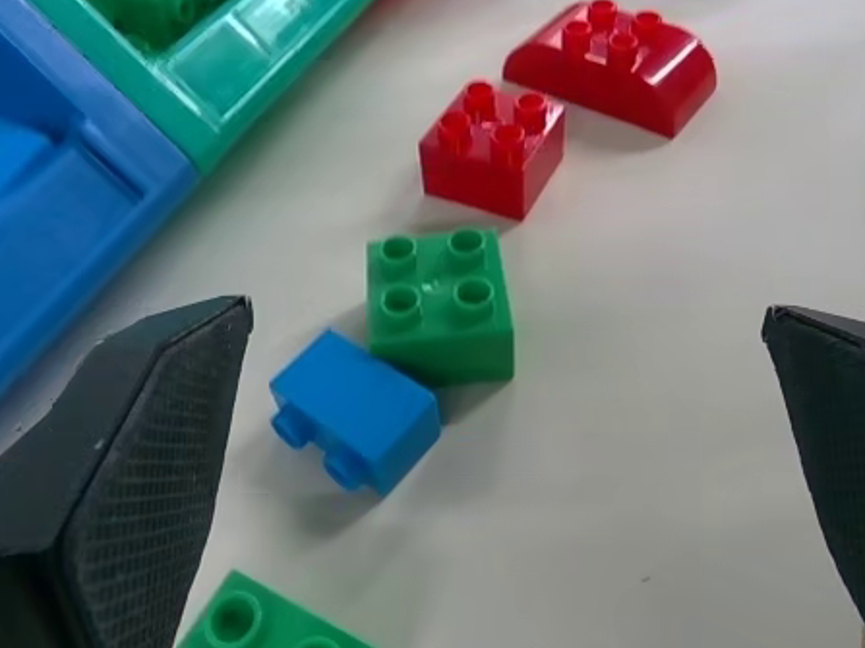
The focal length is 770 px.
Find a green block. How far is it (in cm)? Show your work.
Position in the image: (440, 304)
Edges: (432, 234), (445, 384)
Apparent span = √((445 − 432)² + (384 − 234)²) = 151 px
Actual span ≈ 3.6 cm
Depth = focal length × actual span ÷ apparent span = 770 × 3.6 ÷ 151 = 18.4 cm
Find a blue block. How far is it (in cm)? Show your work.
Position in the image: (345, 401)
Edges: (293, 364), (415, 462)
Apparent span = √((415 − 293)² + (462 − 364)²) = 156 px
Actual span ≈ 3.4 cm
Depth = focal length × actual span ÷ apparent span = 770 × 3.4 ÷ 156 = 16.8 cm
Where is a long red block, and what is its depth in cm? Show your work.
Position in the image: (637, 68)
Edges: (539, 32), (712, 92)
Apparent span = √((712 − 539)² + (92 − 32)²) = 183 px
Actual span ≈ 5.8 cm
Depth = focal length × actual span ÷ apparent span = 770 × 5.8 ÷ 183 = 24.4 cm
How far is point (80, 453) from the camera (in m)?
0.063
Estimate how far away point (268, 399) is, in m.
0.179
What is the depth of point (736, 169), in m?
0.217
